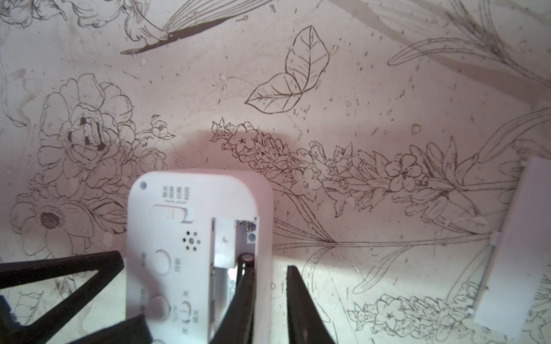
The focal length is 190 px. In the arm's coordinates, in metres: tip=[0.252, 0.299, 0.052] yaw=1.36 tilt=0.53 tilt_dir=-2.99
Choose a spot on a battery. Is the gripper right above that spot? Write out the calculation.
Battery: at (247, 257)
Going straight down, the gripper lands at: (284, 247)
Offset right in the picture ~ -0.013 m
Offset up in the picture ~ 0.008 m (measured in the arm's xy plane; from this camera angle, the point appears below the landing spot)
Picture right, in the arm's axes = (cos(yaw), sin(yaw)) = (cos(1.36), sin(1.36)) = (0.209, 0.978)
Picture up, in the arm's axes = (-sin(yaw), cos(yaw)) = (-0.978, 0.209)
Move = offset right * picture right + offset up * picture up = -0.013 * (0.209, 0.978) + 0.008 * (-0.978, 0.209) = (-0.011, -0.011) m
Goal = tip + move = (0.252, 0.299) + (-0.011, -0.011) = (0.241, 0.288) m
Length of the move = sqrt((-0.011)**2 + (-0.011)**2) = 0.016 m
Lined up (within 0.02 m)? 0.016 < 0.02, so yes
